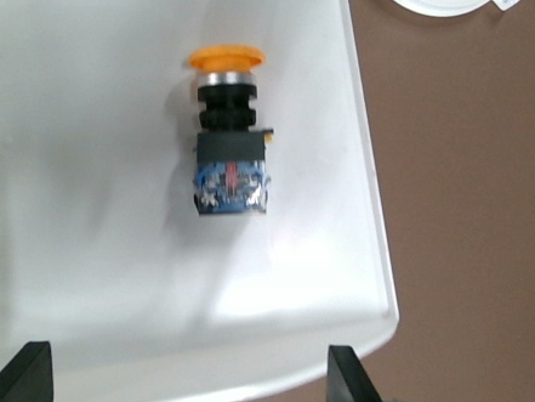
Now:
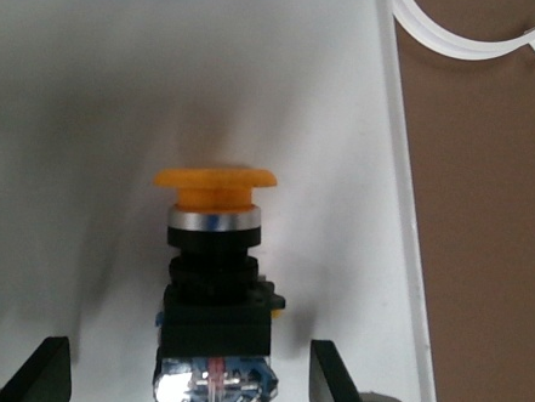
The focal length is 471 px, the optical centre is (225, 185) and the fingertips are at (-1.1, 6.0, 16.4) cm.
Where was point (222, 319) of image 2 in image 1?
[233, 136]
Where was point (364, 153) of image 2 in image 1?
[327, 50]
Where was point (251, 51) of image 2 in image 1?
out of view
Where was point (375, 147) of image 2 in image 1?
[334, 45]
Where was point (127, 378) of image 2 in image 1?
[173, 202]
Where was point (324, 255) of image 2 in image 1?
[303, 116]
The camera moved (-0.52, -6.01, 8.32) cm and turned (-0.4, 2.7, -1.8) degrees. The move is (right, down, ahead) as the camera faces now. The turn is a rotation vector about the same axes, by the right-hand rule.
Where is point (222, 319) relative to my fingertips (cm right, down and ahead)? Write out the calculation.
Same point in image 1: (233, 136)
Lens distortion: small
Without the rotation = (233, 136) rotated by (0.4, -2.7, 1.8) degrees = (212, 133)
Shift in y = 133 - 319 = -186 px
Pixels from centre = 133 - 185 = -52 px
Depth = (focal length · move down - pixels from centre · move ahead) / shift = (471 · (-6.01) - (-52) · 8.32) / (-186) = (-2830.71 - (-432.64)) / (-186) = -2398.07 / (-186) = 12.9 cm
Right of the camera = (x - centre x) · depth / focal length = (222 - 225) · 12.9 / 471 = -0.1 cm
Down from the camera = (y - centre y) · depth / focal length = (319 - 185) · 12.9 / 471 = 3.7 cm
From the fingertips = (right, down, depth) - fingertips = (-0.1, 3.7, 12.9) - (-1.1, 6.0, 16.4) = (1.0, -2.3, -3.5) cm
If I closed now, would that point be between the fingertips? no
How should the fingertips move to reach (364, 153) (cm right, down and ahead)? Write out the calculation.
Same point in image 1: (327, 50)
Lens distortion: small
Without the rotation = (327, 50) rotated by (0.4, -2.7, 1.8) degrees = (308, 51)
Shift in y = 51 - 153 = -102 px
Pixels from centre = 51 - 185 = -134 px
Depth = (focal length · move down - pixels from centre · move ahead) / shift = (471 · (-6.01) - (-134) · 8.32) / (-102) = (-2830.71 - (-1114.88)) / (-102) = -1715.83 / (-102) = 16.8 cm
Right of the camera = (x - centre x) · depth / focal length = (364 - 225) · 16.8 / 471 = 5.0 cm
Down from the camera = (y - centre y) · depth / focal length = (153 - 185) · 16.8 / 471 = -1.1 cm
From the fingertips = (right, down, depth) - fingertips = (5.0, -1.1, 16.8) - (-1.1, 6.0, 16.4) = (6.1, -7.1, 0.4) cm
If I closed now, would that point be between the fingertips? no
